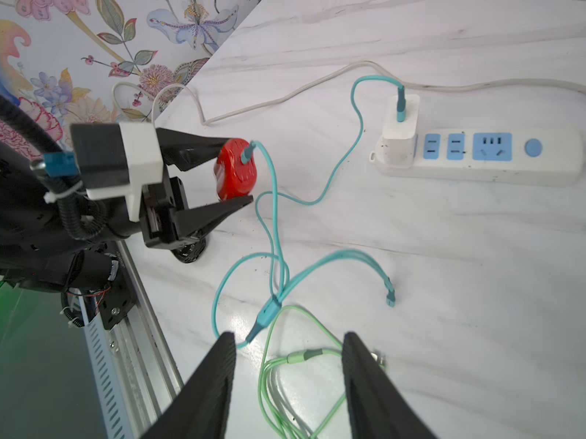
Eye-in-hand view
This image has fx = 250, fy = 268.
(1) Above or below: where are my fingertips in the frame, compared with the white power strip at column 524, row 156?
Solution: below
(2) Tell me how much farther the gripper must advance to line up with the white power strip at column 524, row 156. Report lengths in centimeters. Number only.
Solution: 18.8
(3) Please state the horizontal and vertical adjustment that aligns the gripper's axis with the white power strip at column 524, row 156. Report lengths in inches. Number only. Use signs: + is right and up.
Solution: [+9.5, +0.8]
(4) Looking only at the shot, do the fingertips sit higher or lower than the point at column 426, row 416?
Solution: higher
